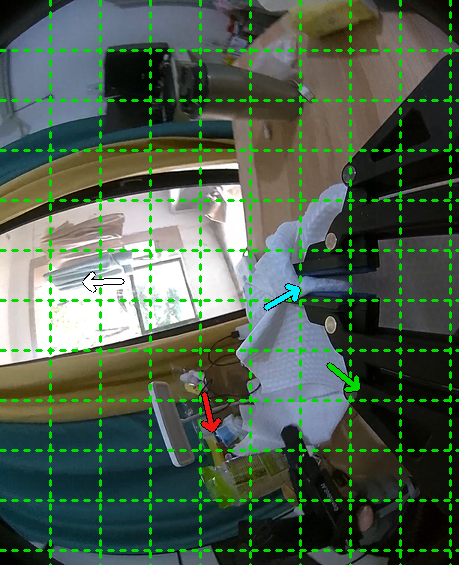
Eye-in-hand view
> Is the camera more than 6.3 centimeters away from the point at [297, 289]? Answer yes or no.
Yes
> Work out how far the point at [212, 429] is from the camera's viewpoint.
58.5 centimeters
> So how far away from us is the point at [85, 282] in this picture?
142.1 centimeters
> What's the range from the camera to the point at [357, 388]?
6.0 centimeters
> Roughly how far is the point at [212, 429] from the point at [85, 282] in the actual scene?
144.3 centimeters
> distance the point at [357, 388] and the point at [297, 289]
5.7 centimeters
